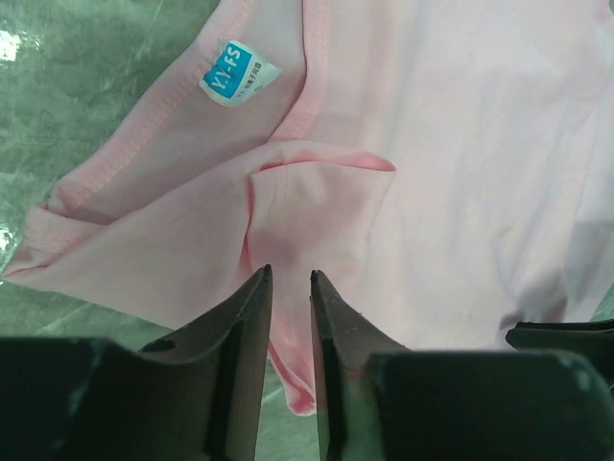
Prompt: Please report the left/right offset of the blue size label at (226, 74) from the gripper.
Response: left by 27 mm

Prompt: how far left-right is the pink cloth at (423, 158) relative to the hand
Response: right by 81 mm

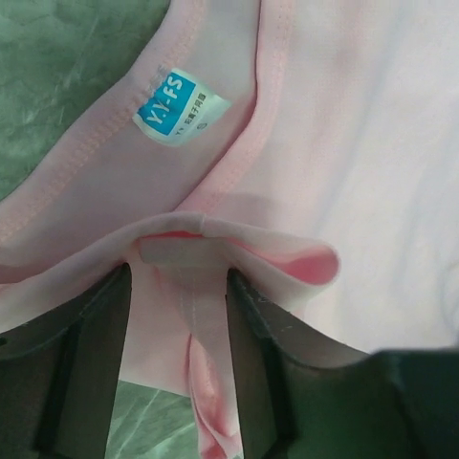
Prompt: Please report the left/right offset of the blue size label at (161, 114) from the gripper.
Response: left by 6 mm

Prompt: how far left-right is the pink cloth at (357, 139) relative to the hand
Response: right by 89 mm

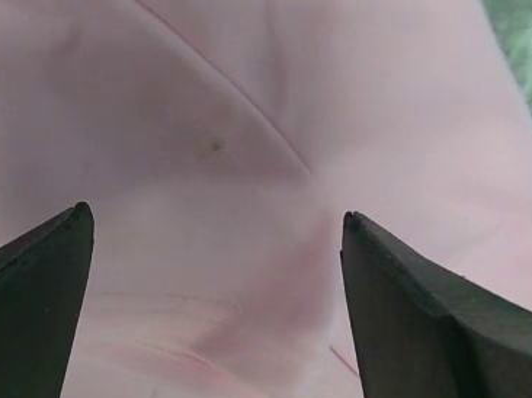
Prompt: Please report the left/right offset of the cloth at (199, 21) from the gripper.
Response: left by 6 mm

